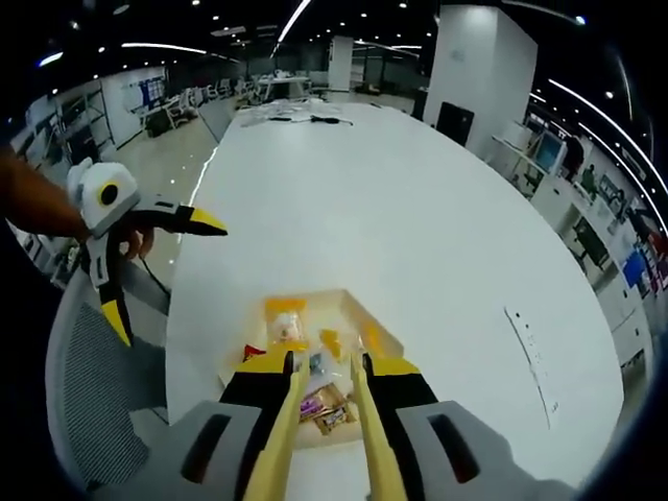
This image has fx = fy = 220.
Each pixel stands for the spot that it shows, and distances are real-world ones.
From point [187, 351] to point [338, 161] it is 607mm.
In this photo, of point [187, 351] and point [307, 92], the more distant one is point [307, 92].
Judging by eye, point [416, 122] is 1146mm from the camera.
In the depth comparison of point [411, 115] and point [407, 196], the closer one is point [407, 196].
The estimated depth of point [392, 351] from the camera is 247mm.
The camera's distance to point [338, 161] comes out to 619mm.
